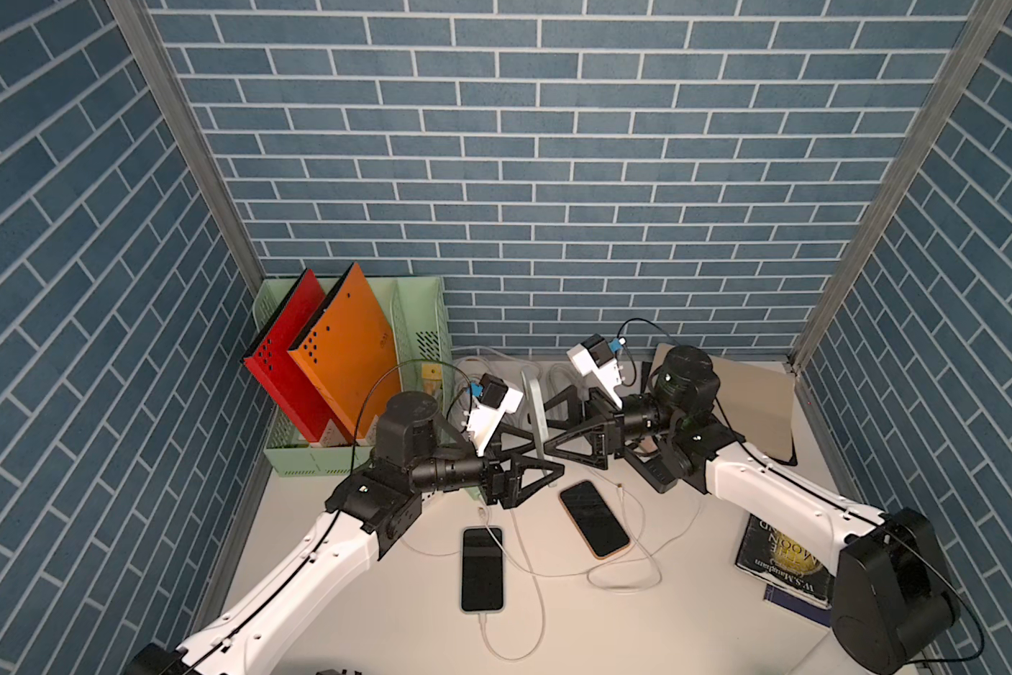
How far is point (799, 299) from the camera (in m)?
1.144
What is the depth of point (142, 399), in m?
0.771
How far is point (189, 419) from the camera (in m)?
0.881
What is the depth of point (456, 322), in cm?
118.4
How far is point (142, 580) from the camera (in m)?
0.769
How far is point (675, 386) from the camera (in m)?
0.626
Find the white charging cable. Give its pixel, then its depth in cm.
(649, 549), 93.8 cm
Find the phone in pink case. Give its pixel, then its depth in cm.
(601, 529), 95.2 cm
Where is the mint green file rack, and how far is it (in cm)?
(272, 293), 100.3 cm
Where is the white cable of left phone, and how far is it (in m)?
(536, 579), 0.905 m
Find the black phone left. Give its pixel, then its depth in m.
(482, 555), 0.916 m
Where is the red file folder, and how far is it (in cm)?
(269, 355), 84.2 cm
